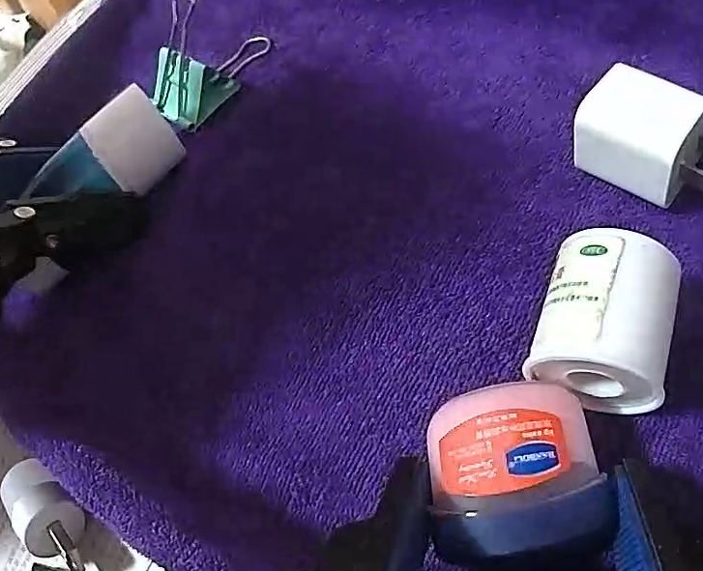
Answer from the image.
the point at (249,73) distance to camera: 22.8 centimetres.
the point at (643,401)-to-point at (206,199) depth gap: 9.1 centimetres.
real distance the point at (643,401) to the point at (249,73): 19.1 centimetres.
